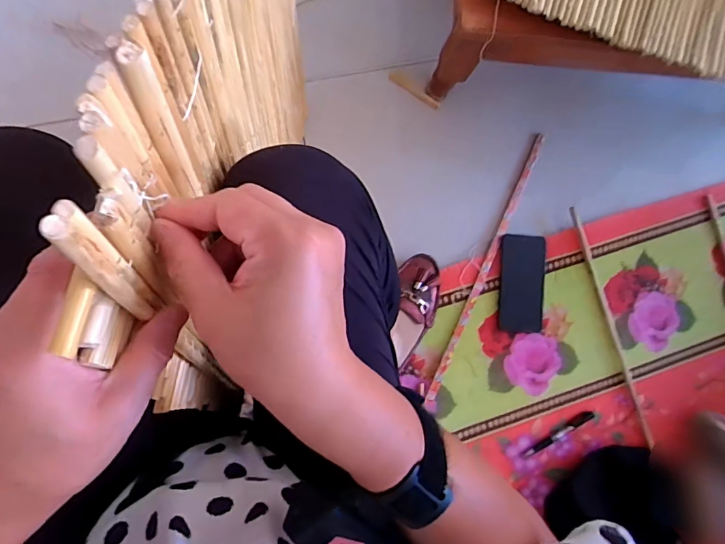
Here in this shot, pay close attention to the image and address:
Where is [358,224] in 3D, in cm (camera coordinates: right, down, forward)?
(-0.3, -3.6, 33.9)

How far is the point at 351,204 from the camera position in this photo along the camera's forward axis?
13.27 inches

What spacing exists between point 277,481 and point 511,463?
53.7 cm

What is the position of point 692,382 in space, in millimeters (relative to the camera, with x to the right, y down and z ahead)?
(537, 179, 735)

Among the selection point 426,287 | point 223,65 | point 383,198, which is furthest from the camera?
point 383,198

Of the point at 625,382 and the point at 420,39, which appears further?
the point at 420,39

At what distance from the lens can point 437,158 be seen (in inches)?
32.12

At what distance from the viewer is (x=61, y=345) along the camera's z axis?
0.172 metres

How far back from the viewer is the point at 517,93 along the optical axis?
755mm

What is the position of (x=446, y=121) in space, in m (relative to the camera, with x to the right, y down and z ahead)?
(0.149, -0.268, 0.801)

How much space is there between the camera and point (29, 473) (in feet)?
0.640

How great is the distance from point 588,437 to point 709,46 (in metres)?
0.574

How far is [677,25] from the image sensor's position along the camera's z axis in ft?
1.713

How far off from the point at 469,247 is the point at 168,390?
56.8cm

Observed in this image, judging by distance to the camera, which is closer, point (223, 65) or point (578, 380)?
point (223, 65)

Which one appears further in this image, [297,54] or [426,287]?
[426,287]

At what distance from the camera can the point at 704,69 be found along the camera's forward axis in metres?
0.521

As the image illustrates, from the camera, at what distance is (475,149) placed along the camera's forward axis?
775 millimetres

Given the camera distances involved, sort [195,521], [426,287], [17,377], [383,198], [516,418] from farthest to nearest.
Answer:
1. [383,198]
2. [426,287]
3. [516,418]
4. [195,521]
5. [17,377]

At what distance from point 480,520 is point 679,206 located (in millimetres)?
730

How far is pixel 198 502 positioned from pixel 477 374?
525 millimetres

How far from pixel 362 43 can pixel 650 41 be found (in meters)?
0.610

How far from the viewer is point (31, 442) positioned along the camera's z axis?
0.189 meters
